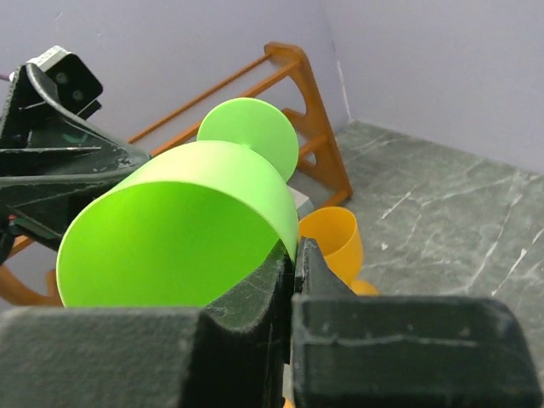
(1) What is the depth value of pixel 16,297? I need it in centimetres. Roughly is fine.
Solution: 47 centimeters
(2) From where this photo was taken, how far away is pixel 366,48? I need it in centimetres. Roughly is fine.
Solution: 74 centimeters
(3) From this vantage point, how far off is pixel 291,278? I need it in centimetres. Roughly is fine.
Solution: 11 centimeters
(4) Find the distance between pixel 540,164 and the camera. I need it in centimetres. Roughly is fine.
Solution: 57 centimeters
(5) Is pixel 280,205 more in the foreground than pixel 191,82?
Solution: Yes
